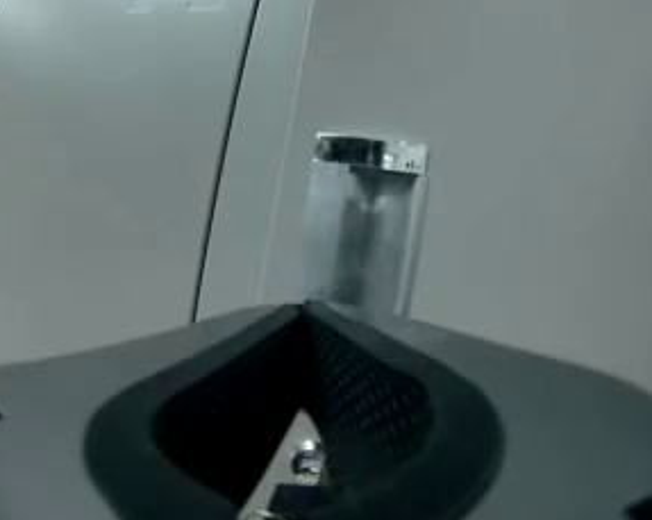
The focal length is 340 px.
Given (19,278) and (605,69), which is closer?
(605,69)

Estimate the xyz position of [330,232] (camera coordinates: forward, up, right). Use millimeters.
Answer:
(137, 10, 2)

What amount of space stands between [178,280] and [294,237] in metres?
0.058

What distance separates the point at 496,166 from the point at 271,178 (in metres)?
0.090

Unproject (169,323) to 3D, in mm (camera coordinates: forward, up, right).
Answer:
(155, -32, -70)

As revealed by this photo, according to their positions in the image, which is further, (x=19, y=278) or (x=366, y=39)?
(x=19, y=278)

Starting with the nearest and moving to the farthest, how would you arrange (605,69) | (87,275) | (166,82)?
(605,69), (166,82), (87,275)

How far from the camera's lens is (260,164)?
139mm

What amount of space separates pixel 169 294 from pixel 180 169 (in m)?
0.058

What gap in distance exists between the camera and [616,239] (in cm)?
11.7

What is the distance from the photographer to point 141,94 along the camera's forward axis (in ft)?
0.479

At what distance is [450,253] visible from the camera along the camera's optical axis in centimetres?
13.0

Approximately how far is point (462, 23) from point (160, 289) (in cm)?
17.9

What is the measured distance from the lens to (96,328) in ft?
0.541

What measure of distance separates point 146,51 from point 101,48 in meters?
0.038

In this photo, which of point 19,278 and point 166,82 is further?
point 19,278

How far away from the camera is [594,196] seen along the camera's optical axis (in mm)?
117

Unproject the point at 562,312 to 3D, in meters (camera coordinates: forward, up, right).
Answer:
(0.125, -0.025, 0.089)

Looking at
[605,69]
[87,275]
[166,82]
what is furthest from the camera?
[87,275]

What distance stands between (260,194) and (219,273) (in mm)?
39

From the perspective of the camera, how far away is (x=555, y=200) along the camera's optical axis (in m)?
0.120

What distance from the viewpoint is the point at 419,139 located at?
0.413ft

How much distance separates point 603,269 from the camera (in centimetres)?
12.0
